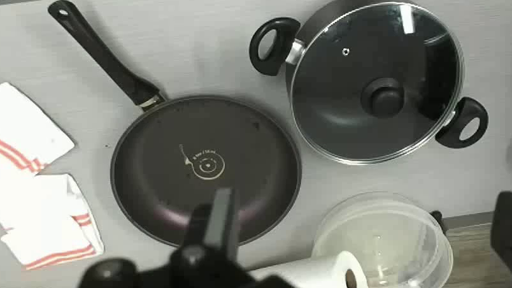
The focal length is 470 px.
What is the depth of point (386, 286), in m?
0.94
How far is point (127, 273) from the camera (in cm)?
10.7
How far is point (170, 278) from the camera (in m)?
0.11
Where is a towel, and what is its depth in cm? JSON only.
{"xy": [39, 206], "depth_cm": 82.0}
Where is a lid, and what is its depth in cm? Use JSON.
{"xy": [379, 66], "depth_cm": 64.8}
